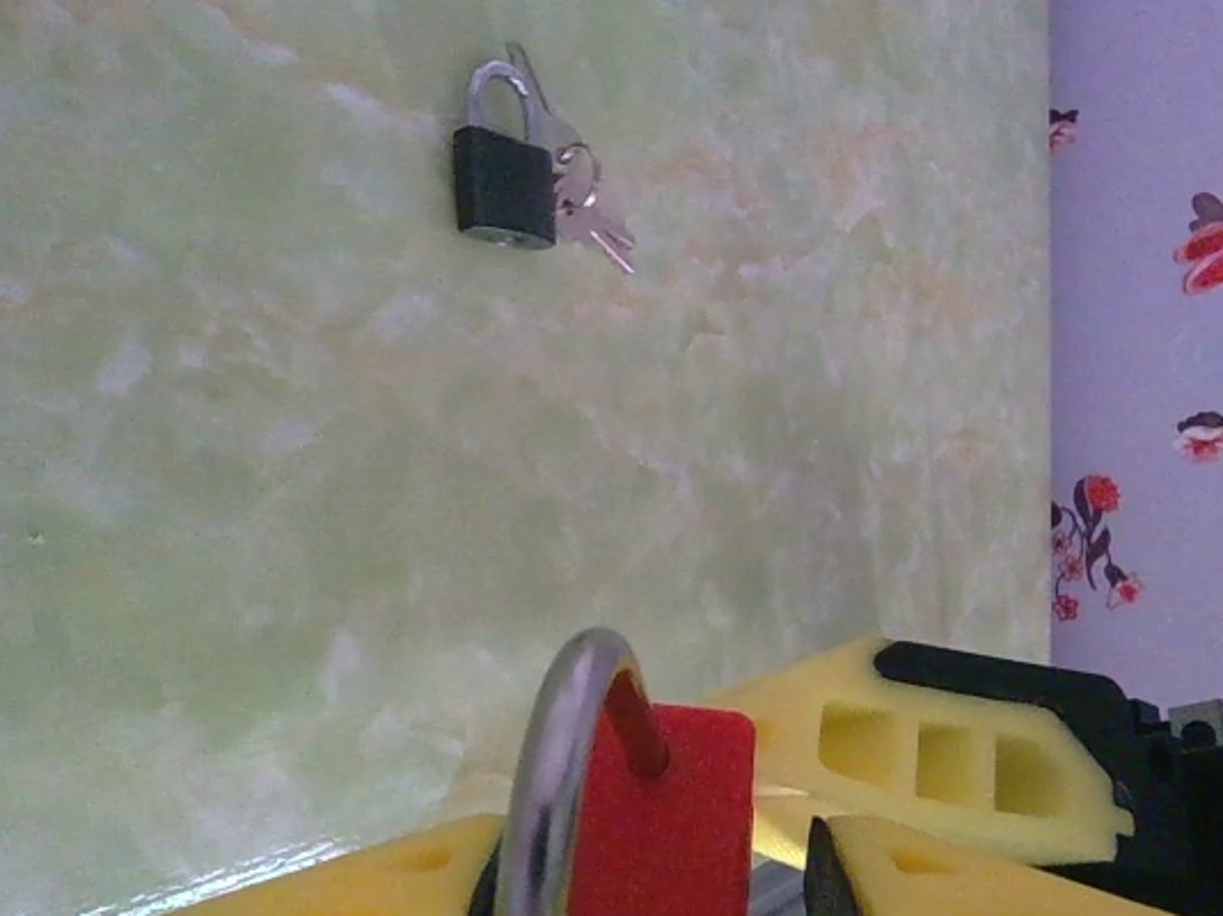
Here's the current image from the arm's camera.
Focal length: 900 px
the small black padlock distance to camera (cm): 25.3
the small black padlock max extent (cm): 5.4
